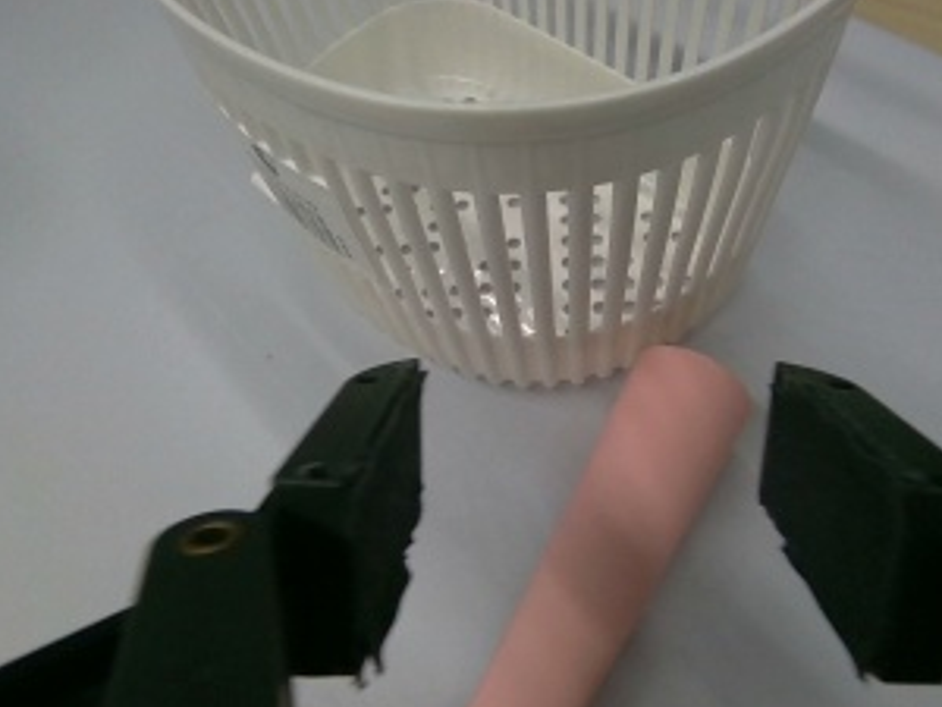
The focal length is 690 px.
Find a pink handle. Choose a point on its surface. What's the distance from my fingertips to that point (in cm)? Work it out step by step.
Where the fingertips would meet: pixel (580, 397), depth ≈ 11.2 cm
Pink handle: pixel (682, 406), depth ≈ 15.3 cm
Ahead = object depth − fingertip depth = 15.3 − 11.2 = 4.1 cm
Right of the fingertips ≈ 2.6 cm
Down from the fingertips ≈ 0.4 cm
Distance = √(ahead² + right² + down²) = √(4.1² + 2.6² + 0.4²) = 4.9 cm
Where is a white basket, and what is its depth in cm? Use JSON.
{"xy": [525, 136], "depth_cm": 10.4}
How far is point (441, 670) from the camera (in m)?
0.155
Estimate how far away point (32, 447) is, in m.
0.194
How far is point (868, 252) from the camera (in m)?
0.204
